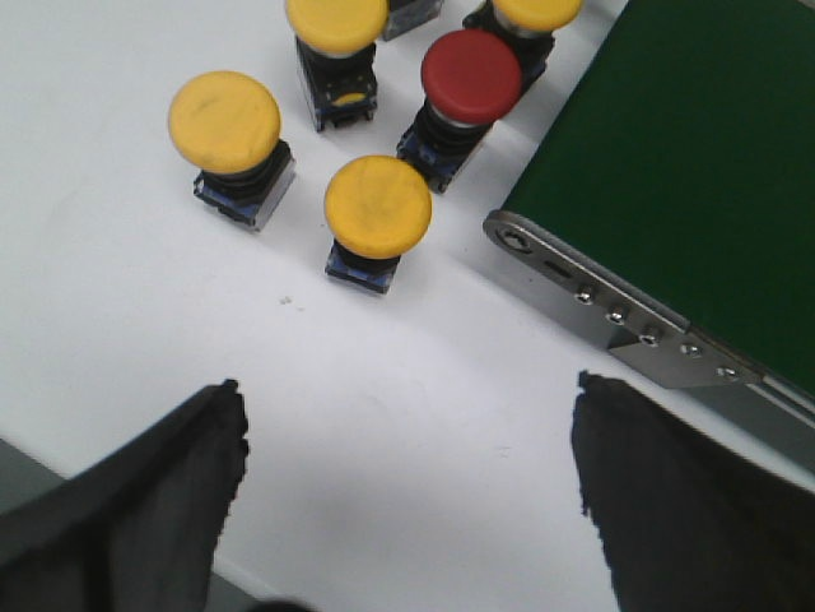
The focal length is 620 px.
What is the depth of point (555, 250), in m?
0.23
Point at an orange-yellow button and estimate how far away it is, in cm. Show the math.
Position in the image: (335, 26)
Opposite edges: (292, 27), (383, 27)
Span in pixels = 383 - 292 = 91 px
True span ≈ 3.4 cm
Depth = focal length · true span / span in pixels = 620 · 3.4 / 91 = 23.2 cm
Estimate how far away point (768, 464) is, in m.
0.29
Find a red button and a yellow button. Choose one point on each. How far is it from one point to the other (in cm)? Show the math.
Red button: pixel (471, 70), depth ≈ 23.4 cm
Yellow button: pixel (224, 115), depth ≈ 21.9 cm
Gap in the image plane ≈ 9.0 cm
Depth gap = 23.4 - 21.9 = 1.5 cm
Straight-line distance = √(gap in the image plane² + depth gap²) = √(9.0² + 1.5²) = 9.1 cm
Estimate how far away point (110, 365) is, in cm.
26.6
